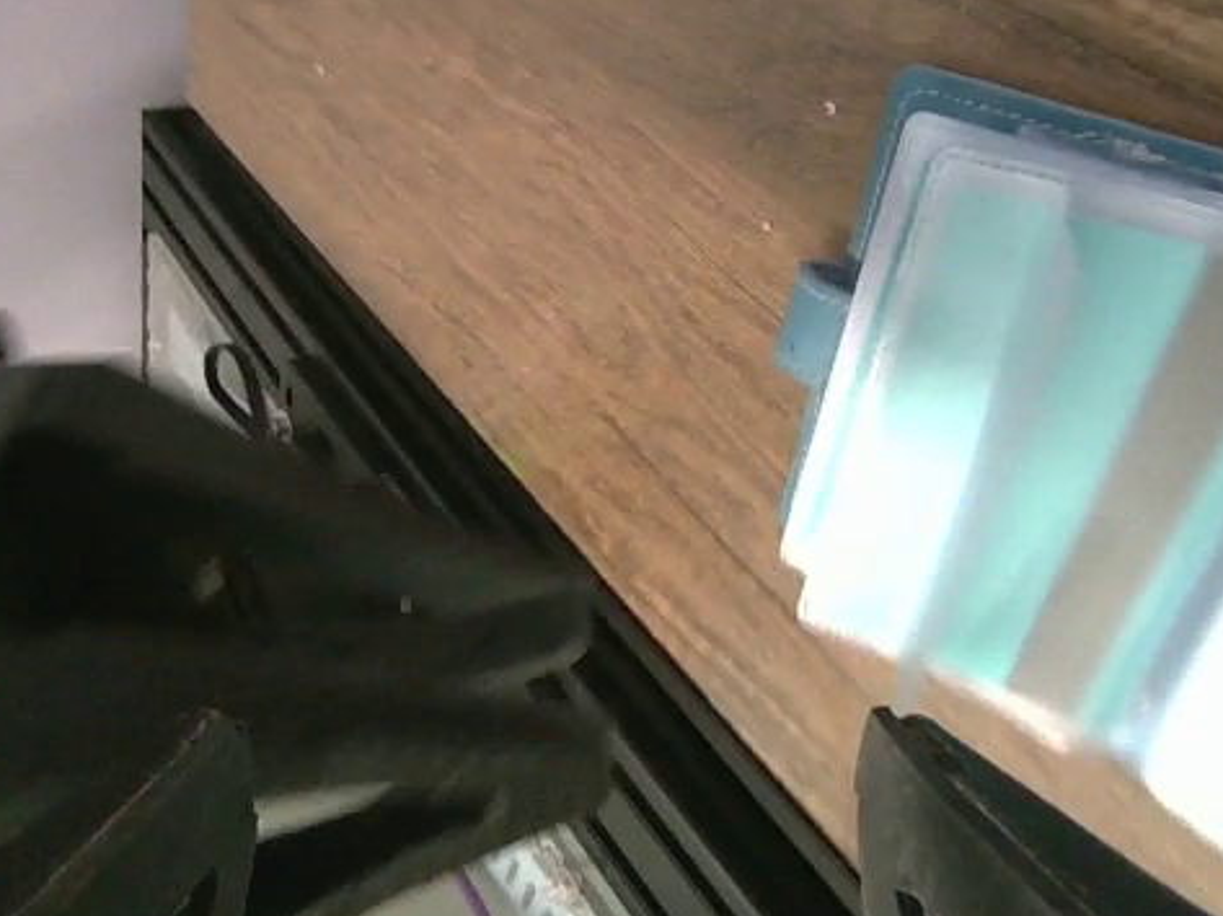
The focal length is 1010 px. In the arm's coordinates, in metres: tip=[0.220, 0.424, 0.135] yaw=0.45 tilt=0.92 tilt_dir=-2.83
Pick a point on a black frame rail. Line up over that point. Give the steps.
Black frame rail: pixel (733, 886)
Where the gripper would land: (1123, 486)
Offset right in the picture ≈ -0.084 m
Offset up in the picture ≈ -0.153 m
Picture right, in the arm's axes = (cos(yaw), sin(yaw)) = (cos(0.45), sin(0.45)) = (0.900, 0.435)
Picture up, in the arm's axes = (-sin(yaw), cos(yaw)) = (-0.435, 0.900)
Move = offset right · picture right + offset up · picture up = -0.084 · (0.900, 0.435) + (-0.153) · (-0.435, 0.900) = (-0.009, -0.174) m
Target = tip + move = (0.220, 0.424) + (-0.009, -0.174) = (0.211, 0.250) m
Length of the move = √((-0.009)² + (-0.174)²) = 0.174 m
Already lined up (within 0.02 m)? 0.174 ≥ 0.02, so no
